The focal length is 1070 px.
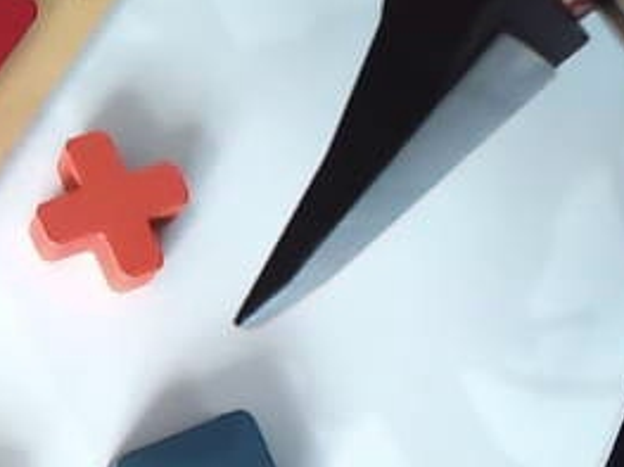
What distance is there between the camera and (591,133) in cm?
33.9

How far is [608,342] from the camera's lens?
0.32 metres

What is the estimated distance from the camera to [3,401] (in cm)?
23.3

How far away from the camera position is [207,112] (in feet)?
0.93

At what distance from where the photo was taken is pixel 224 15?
29.4 cm

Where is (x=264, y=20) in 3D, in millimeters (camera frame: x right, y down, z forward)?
(-13, -57, 300)

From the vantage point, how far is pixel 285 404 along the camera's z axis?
264mm

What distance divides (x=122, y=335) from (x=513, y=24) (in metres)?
0.13

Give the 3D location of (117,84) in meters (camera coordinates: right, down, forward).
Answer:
(-0.049, -0.037, 0.273)

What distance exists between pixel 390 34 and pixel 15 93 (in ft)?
0.38

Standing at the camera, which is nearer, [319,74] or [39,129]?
[39,129]

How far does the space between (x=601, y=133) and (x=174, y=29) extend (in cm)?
13.6

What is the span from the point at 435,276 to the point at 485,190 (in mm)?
33

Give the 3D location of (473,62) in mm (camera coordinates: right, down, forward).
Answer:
(23, -24, 162)

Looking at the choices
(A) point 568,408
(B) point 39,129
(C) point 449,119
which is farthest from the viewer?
(A) point 568,408

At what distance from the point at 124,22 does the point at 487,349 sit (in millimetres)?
129

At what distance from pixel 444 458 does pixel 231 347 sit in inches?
2.52

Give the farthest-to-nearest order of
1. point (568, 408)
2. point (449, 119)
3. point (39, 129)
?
point (568, 408), point (39, 129), point (449, 119)

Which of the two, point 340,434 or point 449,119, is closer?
point 449,119

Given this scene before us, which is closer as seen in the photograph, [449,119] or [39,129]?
[449,119]

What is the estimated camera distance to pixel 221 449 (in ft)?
0.79

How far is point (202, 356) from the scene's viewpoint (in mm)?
259

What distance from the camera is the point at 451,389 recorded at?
286 mm
